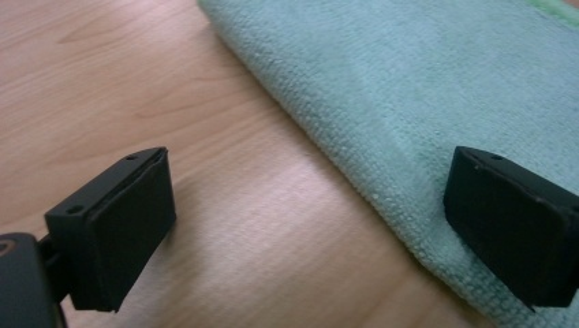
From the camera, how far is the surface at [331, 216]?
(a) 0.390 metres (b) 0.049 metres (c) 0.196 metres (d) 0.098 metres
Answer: d
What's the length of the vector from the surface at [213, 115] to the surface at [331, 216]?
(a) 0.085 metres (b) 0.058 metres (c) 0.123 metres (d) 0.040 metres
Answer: b
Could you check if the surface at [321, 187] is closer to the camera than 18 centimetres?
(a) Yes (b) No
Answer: a
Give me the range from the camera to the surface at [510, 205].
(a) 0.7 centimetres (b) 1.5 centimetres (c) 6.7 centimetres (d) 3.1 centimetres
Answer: c
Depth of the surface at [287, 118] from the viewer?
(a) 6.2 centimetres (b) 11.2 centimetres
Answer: b
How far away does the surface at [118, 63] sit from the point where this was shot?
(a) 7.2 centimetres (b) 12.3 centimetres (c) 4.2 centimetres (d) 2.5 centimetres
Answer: b
